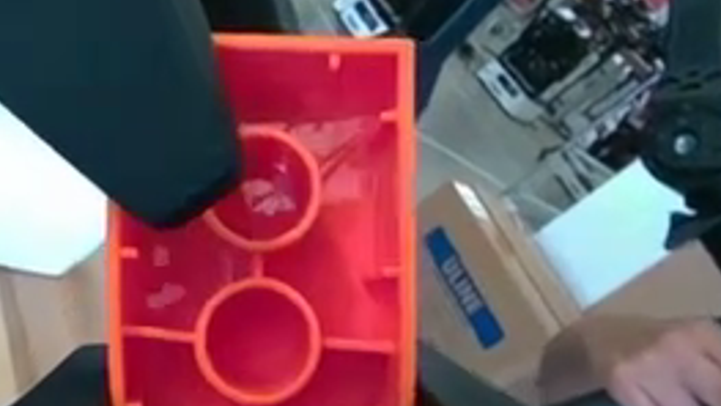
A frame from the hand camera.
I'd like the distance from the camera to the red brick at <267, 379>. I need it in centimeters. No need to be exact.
10 cm
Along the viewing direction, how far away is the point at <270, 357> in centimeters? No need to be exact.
10 cm
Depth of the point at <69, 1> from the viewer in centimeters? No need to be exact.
8 cm
